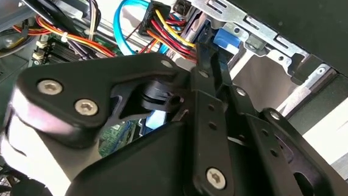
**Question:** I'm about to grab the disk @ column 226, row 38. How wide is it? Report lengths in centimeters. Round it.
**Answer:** 1

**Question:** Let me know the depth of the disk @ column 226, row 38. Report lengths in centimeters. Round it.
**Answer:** 15

